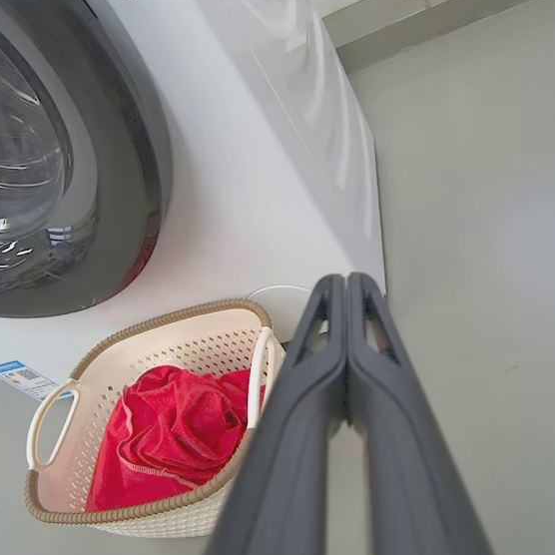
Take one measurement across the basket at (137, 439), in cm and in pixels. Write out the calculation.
Real size ≈ 25.5 cm
Endpoints: (102, 529), (189, 309)
Size in pixels = √((189 - 102)² + (529 - 309)²) = 237 px
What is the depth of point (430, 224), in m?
0.77
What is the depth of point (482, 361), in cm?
57.5
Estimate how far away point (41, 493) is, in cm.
53.7
